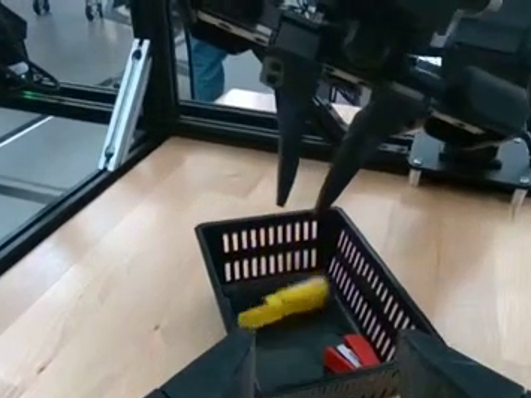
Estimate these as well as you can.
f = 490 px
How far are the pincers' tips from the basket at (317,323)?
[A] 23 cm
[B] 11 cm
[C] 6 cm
[A]
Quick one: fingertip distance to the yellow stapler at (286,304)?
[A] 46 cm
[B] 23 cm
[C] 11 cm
[B]
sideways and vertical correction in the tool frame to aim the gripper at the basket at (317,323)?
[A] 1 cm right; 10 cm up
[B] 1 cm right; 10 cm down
[B]
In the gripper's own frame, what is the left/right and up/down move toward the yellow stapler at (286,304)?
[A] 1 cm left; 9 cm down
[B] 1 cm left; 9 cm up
[A]
